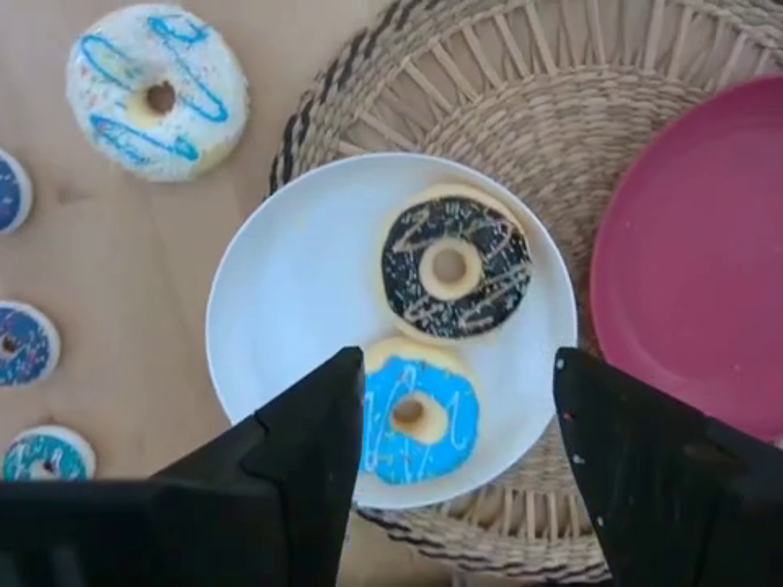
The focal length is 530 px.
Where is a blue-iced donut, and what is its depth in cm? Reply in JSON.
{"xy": [8, 335], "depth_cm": 28.0}
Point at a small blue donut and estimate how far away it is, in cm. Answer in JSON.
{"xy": [49, 455], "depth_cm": 29.6}
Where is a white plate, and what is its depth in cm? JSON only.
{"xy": [296, 308], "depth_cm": 28.7}
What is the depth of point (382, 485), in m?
0.295
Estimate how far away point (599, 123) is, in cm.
28.4
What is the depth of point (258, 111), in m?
0.279
